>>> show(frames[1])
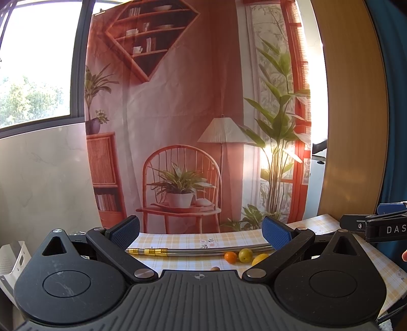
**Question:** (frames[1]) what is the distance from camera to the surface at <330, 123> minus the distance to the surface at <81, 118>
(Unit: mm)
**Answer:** -415 millimeters.

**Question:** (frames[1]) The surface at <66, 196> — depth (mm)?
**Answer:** 1063 millimeters.

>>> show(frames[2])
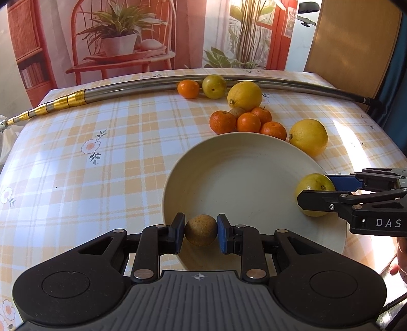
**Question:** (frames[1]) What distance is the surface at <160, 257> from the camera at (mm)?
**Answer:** 579 millimeters.

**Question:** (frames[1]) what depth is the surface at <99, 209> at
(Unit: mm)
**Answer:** 1029 millimeters.

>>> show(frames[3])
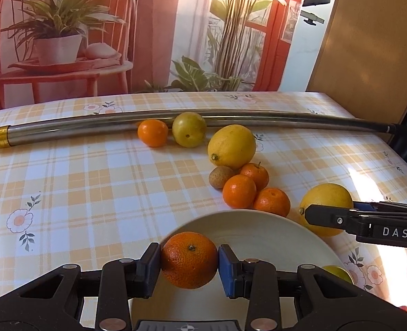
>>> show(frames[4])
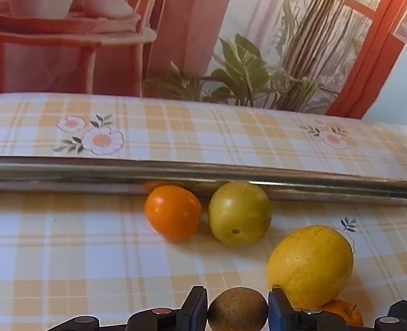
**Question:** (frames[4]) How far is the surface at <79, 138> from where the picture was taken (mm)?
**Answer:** 310 millimeters.

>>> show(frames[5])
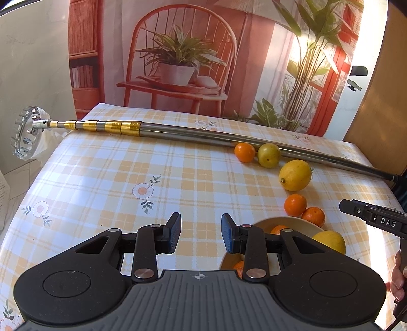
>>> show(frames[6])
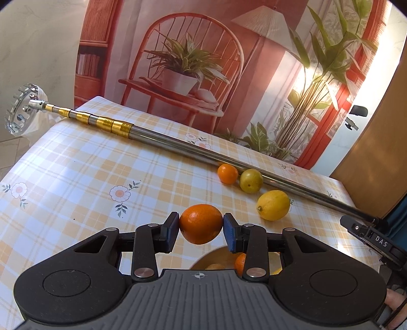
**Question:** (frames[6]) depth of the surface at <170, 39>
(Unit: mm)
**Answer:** 581 millimeters.

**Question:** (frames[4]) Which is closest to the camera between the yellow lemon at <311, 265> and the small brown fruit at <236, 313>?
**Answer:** The small brown fruit.

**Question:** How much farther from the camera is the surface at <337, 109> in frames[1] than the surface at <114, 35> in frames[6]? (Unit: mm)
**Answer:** 92 millimeters.

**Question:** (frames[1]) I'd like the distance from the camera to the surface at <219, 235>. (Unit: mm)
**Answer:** 717 millimeters.

